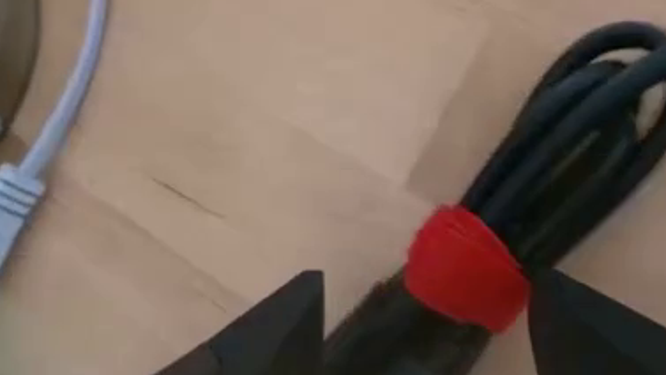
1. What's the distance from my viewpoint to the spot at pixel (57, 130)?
Estimated at 17.6 cm.
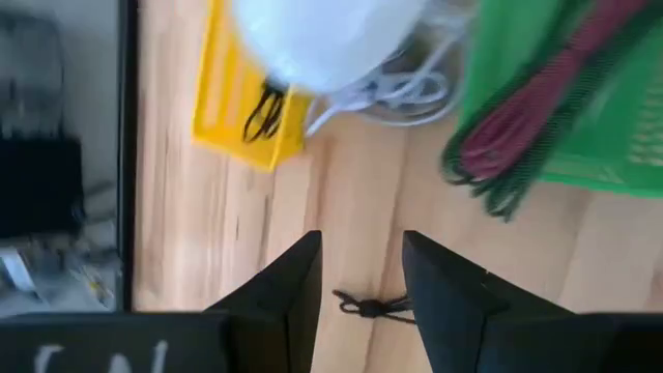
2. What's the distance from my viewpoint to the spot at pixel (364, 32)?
Estimated at 12.8 cm.
